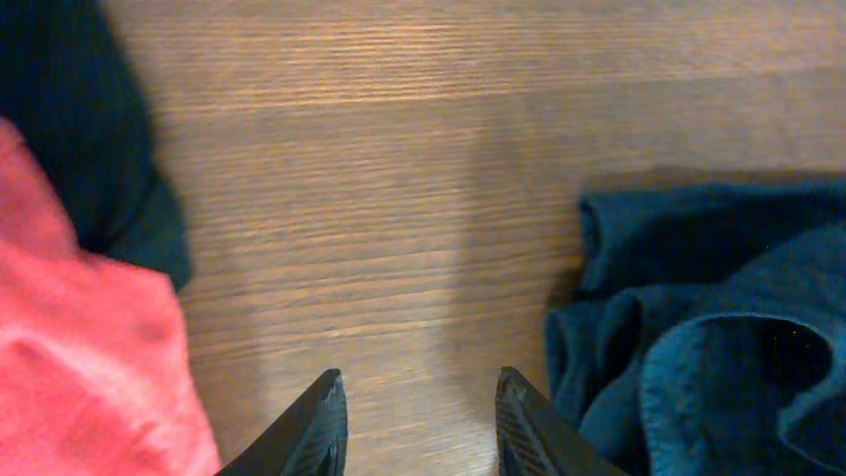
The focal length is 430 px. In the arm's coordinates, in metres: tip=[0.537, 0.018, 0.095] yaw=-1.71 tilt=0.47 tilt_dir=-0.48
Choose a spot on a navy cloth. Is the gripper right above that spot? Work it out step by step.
Navy cloth: pixel (72, 101)
Where the gripper would land: (382, 310)
Gap right in the image ≈ -0.115 m
Gap up in the image ≈ 0.082 m
Image right, in the arm's axes = (cos(yaw), sin(yaw)) = (cos(-1.71), sin(-1.71)) = (-0.139, -0.990)
Image up, in the arm's axes = (-sin(yaw), cos(yaw)) = (0.990, -0.139)
Move = gap right · image right + gap up · image up = -0.115 · (-0.139, -0.990) + 0.082 · (0.990, -0.139) = (0.097, 0.102) m
Goal = tip + move = (0.537, 0.018) + (0.097, 0.102) = (0.634, 0.120) m
Distance to move = √(0.097² + 0.102²) = 0.141 m
Lined up (within 0.02 m)? 0.141 ≥ 0.02, so no
